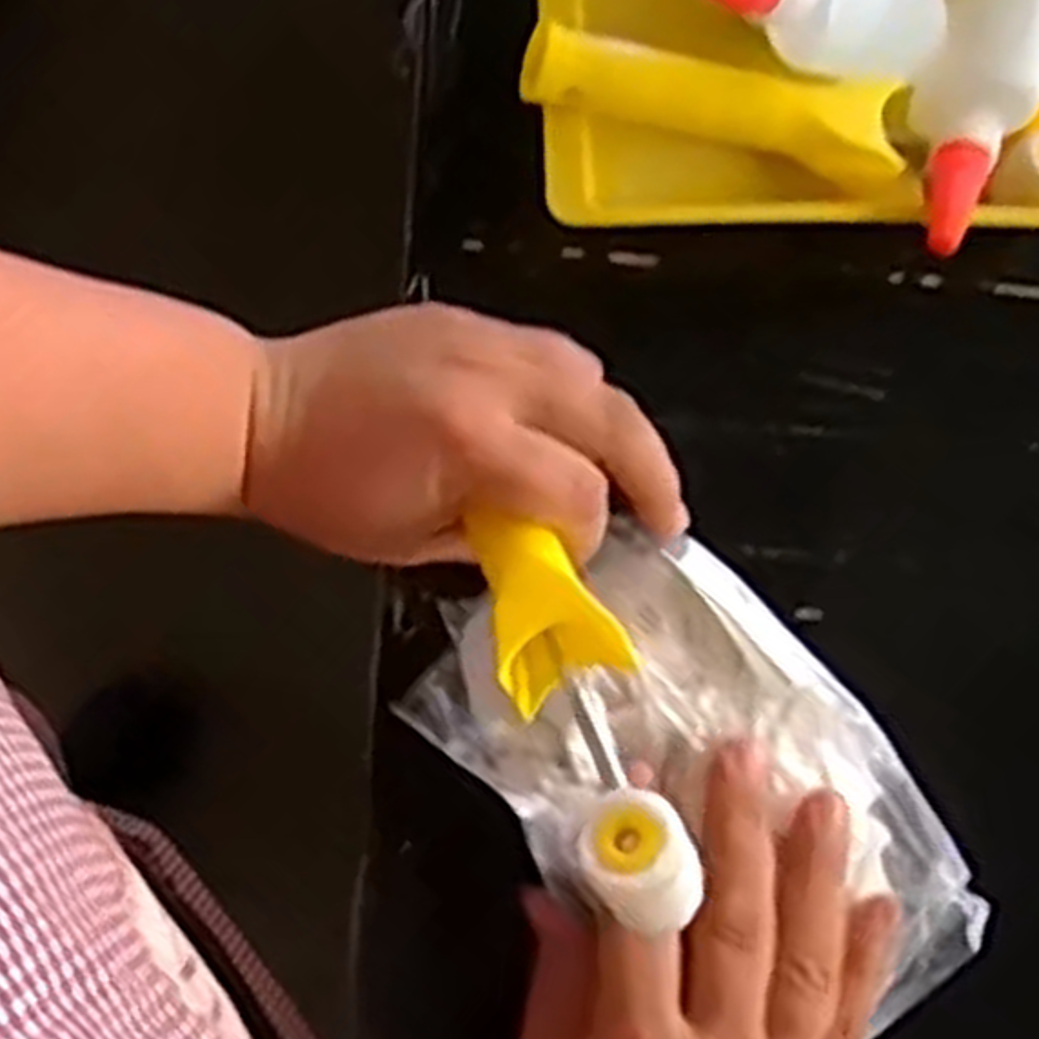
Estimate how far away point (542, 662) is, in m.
0.36
